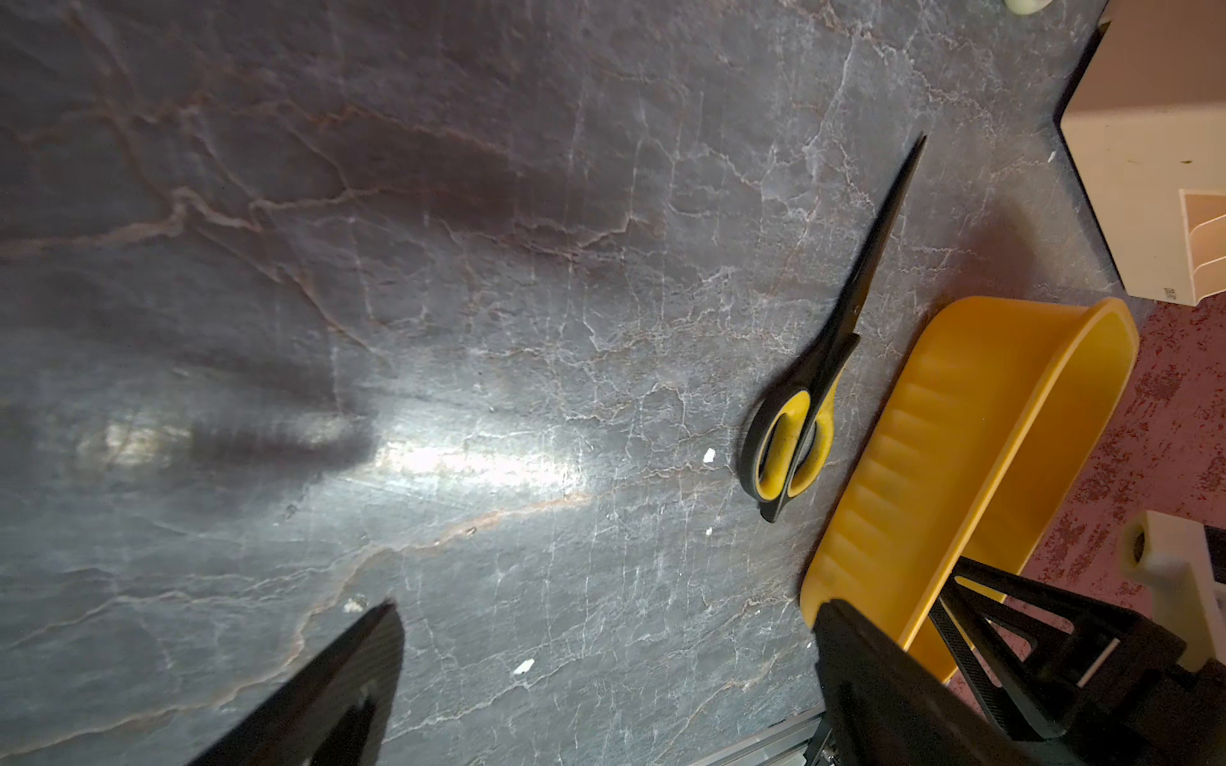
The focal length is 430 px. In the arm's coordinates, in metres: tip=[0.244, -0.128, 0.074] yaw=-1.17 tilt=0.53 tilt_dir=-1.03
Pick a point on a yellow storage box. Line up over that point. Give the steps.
Yellow storage box: at (1015, 373)
Where the gripper would land: (513, 470)
Error right in the image ≈ 0.228 m
Error up in the image ≈ 0.007 m
Image right, in the arm's axes = (cos(yaw), sin(yaw)) = (cos(-1.17), sin(-1.17)) = (0.390, -0.921)
Image up, in the arm's axes = (-sin(yaw), cos(yaw)) = (0.921, 0.390)
Move = error right * image right + error up * image up = 0.228 * (0.390, -0.921) + 0.007 * (0.921, 0.390) = (0.095, -0.207) m
Goal = tip + move = (0.244, -0.128) + (0.095, -0.207) = (0.339, -0.335) m
Length of the move = sqrt(0.095^2 + (-0.207)^2) = 0.228 m
Lined up already (within 0.02 m)? 0.228 >= 0.02, so no
